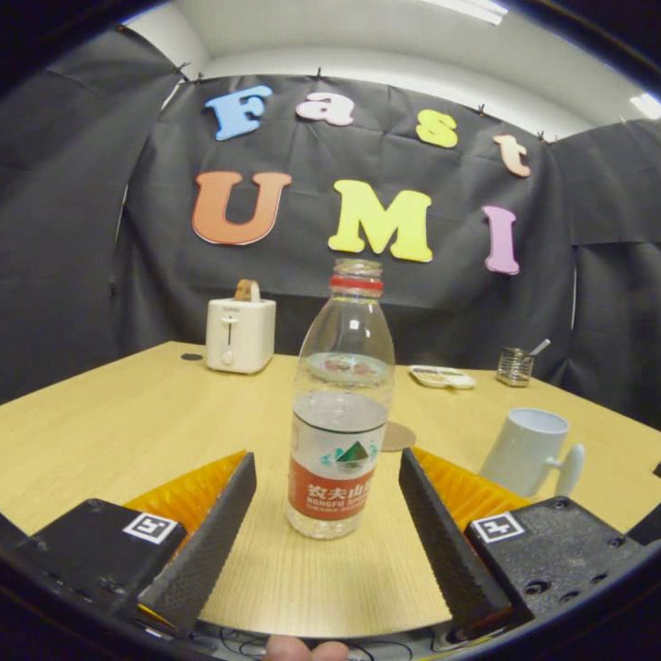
If this image were projected onto a see-through screen, is the white cup on the left or right for viewers on the projector's side?
(A) left
(B) right
B
Suppose you list the objects from nearest to farthest relative to the camera. Is the white toaster listed later than the white cup?
(A) yes
(B) no
A
Is the strip of image to the left of the white cup narrower than the strip to its right?
(A) no
(B) yes
A
If this photo were flipped upside down, would the bottle at (344, 359) appear below the white cup?
(A) yes
(B) no
A
To pan the camera from the white toaster toward the bottle at (344, 359), which way should it turn, right or left?
(A) left
(B) right
B
If this photo were mirrored horizontally, would the white toaster appear to the left or right of the bottle at (344, 359)?
(A) right
(B) left
A
